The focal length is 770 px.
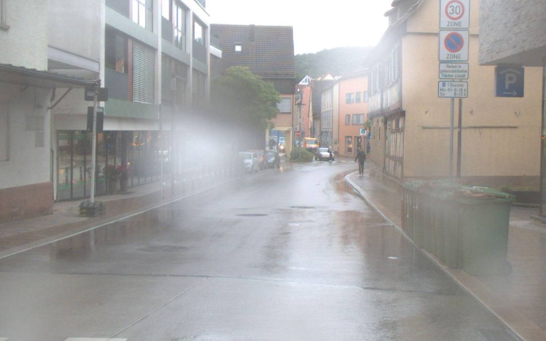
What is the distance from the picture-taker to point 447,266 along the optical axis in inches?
435

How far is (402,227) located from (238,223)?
3.72 meters

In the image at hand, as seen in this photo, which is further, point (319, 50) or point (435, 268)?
point (319, 50)

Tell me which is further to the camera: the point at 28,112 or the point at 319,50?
the point at 28,112

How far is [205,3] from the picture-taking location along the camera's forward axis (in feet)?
157

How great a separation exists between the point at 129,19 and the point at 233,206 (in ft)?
30.2

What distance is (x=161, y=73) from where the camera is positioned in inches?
1333

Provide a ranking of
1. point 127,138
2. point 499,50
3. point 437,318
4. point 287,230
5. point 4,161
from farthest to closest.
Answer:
1. point 127,138
2. point 4,161
3. point 287,230
4. point 499,50
5. point 437,318

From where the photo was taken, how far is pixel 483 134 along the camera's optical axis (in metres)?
29.9

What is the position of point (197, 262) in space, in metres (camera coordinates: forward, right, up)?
(11.21, -1.09, -1.28)

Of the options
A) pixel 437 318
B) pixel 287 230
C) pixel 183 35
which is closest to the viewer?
pixel 437 318

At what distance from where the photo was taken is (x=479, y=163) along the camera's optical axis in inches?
1180

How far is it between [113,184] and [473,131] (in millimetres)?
14373

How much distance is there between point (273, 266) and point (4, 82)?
29.2 ft

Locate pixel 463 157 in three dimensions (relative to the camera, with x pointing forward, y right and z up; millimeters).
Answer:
(29983, 7487, 483)

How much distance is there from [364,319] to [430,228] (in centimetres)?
553

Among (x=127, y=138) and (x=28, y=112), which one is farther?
(x=127, y=138)

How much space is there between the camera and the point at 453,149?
29.9m

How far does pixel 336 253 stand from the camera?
12.7 meters

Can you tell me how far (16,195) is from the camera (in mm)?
17423

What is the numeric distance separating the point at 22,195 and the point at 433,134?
17225 millimetres

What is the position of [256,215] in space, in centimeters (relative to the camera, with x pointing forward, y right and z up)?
(1973, -41, -109)

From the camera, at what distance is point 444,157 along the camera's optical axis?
3000 centimetres
